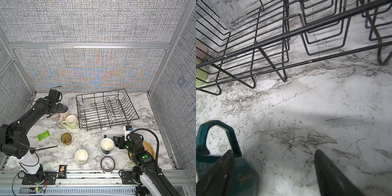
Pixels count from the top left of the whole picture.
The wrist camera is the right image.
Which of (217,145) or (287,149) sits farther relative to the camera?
(217,145)

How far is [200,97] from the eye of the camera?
277 mm

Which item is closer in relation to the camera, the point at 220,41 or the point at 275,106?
the point at 275,106

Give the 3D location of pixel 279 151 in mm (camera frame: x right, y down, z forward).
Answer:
(-25, 81, 178)

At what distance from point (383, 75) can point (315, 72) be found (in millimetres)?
94

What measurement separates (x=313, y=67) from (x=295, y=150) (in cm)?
14.1

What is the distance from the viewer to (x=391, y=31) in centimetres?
20.7

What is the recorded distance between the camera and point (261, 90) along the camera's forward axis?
0.230 m

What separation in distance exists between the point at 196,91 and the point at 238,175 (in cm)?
31.4

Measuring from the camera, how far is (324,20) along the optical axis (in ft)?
0.304

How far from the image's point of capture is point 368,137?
0.162 m

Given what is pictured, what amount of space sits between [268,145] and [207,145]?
151 mm

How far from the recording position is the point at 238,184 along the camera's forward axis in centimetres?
11.2

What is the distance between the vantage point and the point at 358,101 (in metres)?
0.180

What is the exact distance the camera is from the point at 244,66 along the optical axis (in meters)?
0.273

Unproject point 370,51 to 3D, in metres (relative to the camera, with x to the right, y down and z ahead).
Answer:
(0.122, -0.072, 0.204)

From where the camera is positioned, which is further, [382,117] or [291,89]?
[291,89]
